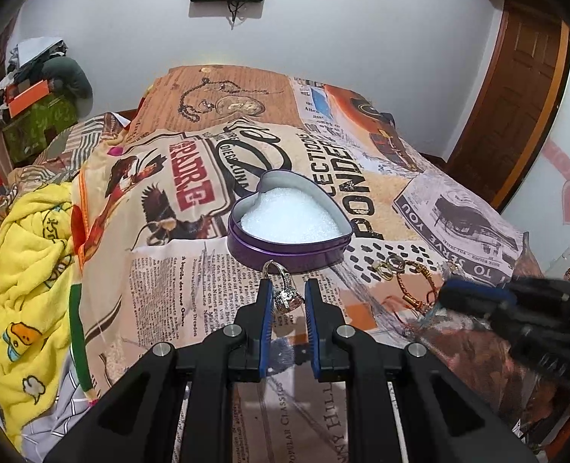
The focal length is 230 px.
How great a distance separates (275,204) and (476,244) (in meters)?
0.290

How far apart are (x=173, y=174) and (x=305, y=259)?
18.2cm

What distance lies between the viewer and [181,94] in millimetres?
476

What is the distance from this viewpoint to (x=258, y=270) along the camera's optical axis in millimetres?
183

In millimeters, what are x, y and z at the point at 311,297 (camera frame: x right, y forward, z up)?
(12, 103, -30)

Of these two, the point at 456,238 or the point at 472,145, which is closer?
the point at 456,238

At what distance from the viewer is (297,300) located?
0.433 ft

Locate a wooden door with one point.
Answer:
(525, 97)

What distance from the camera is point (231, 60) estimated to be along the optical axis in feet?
3.551

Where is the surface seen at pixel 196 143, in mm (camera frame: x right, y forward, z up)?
(-122, 287, 121)

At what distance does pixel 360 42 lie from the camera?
1.063m

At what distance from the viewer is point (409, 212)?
28.5 cm

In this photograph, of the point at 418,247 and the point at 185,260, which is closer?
the point at 185,260

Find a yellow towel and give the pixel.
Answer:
(27,268)

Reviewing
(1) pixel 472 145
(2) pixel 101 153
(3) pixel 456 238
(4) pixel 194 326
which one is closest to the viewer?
(4) pixel 194 326

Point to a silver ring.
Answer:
(286, 298)

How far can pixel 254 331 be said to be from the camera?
3.26 inches

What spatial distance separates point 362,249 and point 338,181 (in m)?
0.094

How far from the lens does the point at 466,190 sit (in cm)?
35.5

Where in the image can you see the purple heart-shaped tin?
(289, 255)

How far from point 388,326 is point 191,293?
159 millimetres

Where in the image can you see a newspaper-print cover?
(176, 272)
